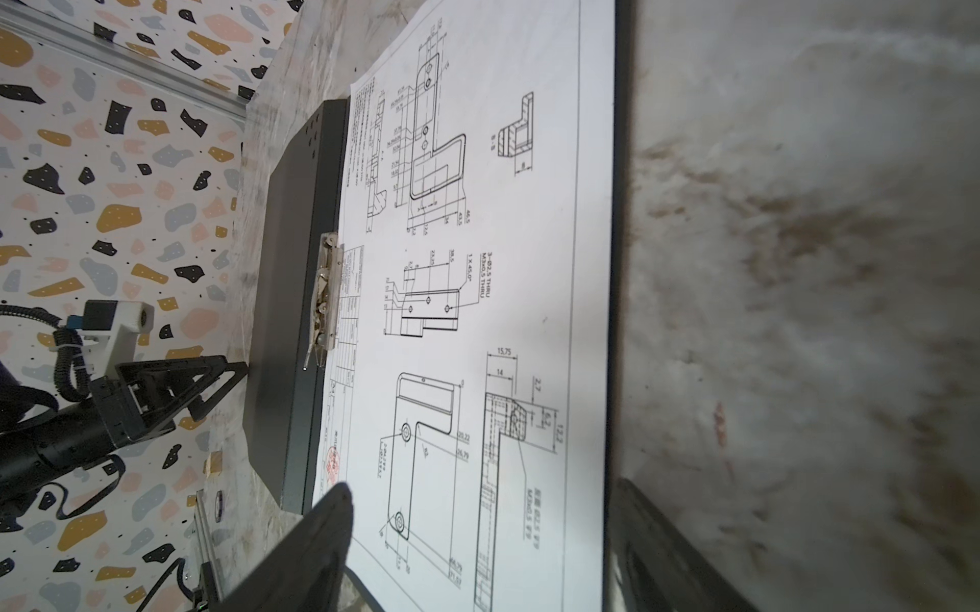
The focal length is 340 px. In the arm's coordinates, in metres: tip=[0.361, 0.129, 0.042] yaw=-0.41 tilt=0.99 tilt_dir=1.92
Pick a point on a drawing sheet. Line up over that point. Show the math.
Drawing sheet: pixel (464, 432)
Going straight down, the gripper lands at: (536, 477)
Gap right in the picture: about -0.035 m
Gap up in the picture: about 0.010 m
Picture right, in the arm's axes = (cos(yaw), sin(yaw)) = (cos(-0.41), sin(-0.41)) = (0.917, -0.399)
Picture up, in the arm's axes = (-sin(yaw), cos(yaw)) = (0.399, 0.917)
Move = gap right * picture right + gap up * picture up = -0.035 * (0.917, -0.399) + 0.010 * (0.399, 0.917) = (-0.028, 0.023) m
Target = tip + move = (0.361, 0.129) + (-0.028, 0.023) = (0.333, 0.152) m
Length of the move = sqrt((-0.028)^2 + 0.023^2) = 0.036 m
Already lined up (within 0.02 m)? 0.036 >= 0.02, so no
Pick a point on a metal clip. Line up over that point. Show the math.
Metal clip: pixel (324, 300)
Going straight down, the gripper lands at: (536, 477)
Gap right in the picture: about -0.196 m
Gap up in the picture: about 0.083 m
Picture right, in the arm's axes = (cos(yaw), sin(yaw)) = (cos(-0.41), sin(-0.41)) = (0.917, -0.399)
Picture up, in the arm's axes = (-sin(yaw), cos(yaw)) = (0.399, 0.917)
Move = gap right * picture right + gap up * picture up = -0.196 * (0.917, -0.399) + 0.083 * (0.399, 0.917) = (-0.147, 0.154) m
Target = tip + move = (0.361, 0.129) + (-0.147, 0.154) = (0.214, 0.283) m
Length of the move = sqrt((-0.147)^2 + 0.154^2) = 0.213 m
Already lined up (within 0.02 m)? 0.213 >= 0.02, so no
